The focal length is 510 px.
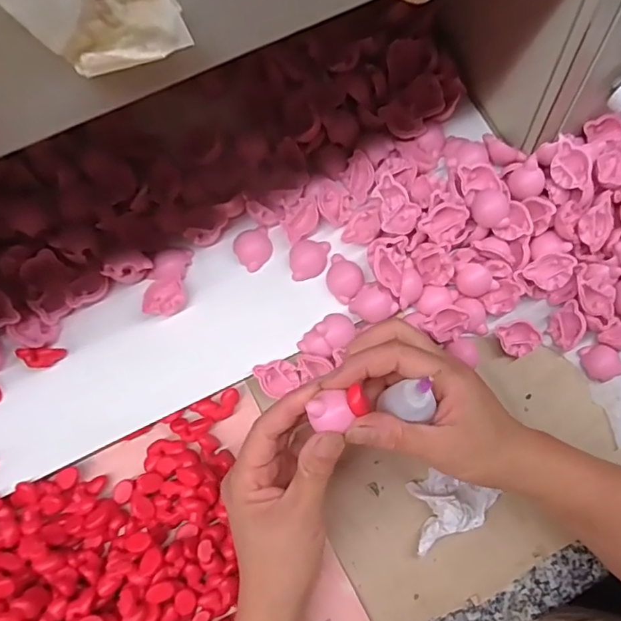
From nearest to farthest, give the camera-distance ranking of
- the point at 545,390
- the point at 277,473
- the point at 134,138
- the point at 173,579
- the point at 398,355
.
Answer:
the point at 398,355 < the point at 277,473 < the point at 173,579 < the point at 545,390 < the point at 134,138

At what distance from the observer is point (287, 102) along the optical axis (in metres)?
0.440

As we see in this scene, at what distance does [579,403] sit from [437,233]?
6.75 inches

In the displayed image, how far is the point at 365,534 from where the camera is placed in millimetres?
347

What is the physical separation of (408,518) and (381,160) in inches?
10.89

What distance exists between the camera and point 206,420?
1.260ft

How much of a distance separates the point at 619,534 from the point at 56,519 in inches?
15.05

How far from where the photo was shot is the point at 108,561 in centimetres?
34.5

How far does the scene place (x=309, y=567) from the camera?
271 millimetres

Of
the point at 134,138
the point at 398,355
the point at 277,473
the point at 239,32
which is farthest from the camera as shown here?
the point at 134,138

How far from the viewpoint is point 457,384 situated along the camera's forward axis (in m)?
0.273

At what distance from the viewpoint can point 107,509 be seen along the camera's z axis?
361 millimetres

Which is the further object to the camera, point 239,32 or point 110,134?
point 110,134

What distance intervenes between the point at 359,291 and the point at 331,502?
16.0cm

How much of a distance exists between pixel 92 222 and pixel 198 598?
28.0 cm

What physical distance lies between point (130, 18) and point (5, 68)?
0.042m

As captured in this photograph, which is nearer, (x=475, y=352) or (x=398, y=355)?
(x=398, y=355)

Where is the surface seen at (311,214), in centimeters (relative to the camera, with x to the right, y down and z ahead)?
(0.5, -7.0, 41.4)

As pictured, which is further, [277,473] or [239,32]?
[277,473]

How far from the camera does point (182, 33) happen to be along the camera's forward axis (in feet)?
0.658

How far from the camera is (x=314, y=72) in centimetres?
43.9

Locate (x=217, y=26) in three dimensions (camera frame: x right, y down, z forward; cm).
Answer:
(-2.9, -9.6, 20.5)

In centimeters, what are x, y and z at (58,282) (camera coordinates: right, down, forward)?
(-17.9, -1.5, 41.6)
